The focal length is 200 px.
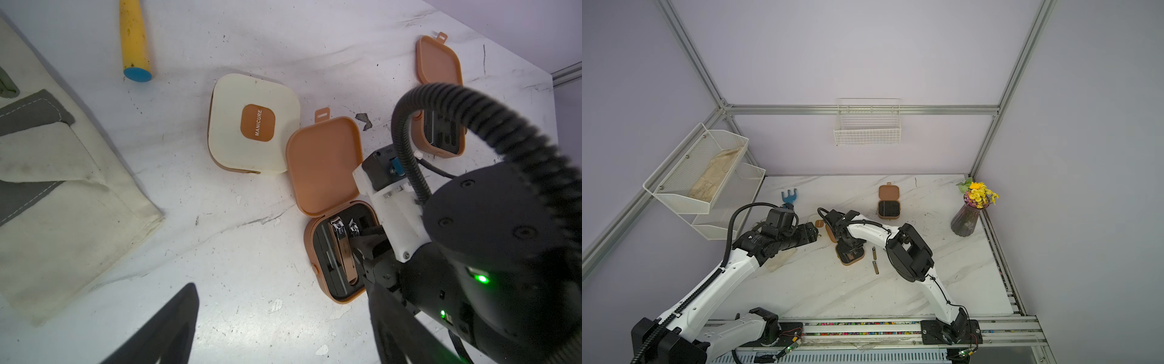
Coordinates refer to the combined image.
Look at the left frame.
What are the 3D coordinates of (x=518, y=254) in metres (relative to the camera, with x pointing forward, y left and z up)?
(0.079, -0.089, -0.027)

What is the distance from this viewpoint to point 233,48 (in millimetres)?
274

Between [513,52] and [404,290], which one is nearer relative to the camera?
[404,290]

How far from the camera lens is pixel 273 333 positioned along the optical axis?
246 millimetres

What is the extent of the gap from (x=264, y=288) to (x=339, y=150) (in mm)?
188

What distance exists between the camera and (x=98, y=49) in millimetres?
225

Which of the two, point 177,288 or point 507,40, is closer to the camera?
point 177,288

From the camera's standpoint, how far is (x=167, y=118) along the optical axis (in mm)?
239

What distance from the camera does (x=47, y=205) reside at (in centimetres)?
19.3

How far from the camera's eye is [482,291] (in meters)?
0.098

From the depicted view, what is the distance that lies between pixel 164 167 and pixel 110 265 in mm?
103

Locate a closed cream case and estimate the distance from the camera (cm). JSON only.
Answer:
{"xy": [252, 126], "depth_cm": 24.1}

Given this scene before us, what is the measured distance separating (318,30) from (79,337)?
0.453m

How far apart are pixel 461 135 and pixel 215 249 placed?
0.451 m

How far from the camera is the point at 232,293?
23.7 cm

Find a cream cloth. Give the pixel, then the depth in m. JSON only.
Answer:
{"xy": [62, 188], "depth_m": 0.197}

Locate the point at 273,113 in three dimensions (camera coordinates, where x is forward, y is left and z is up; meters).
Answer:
(0.252, 0.017, 0.075)

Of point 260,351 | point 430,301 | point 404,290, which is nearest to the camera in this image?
point 430,301

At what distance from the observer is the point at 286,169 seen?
24.9 cm
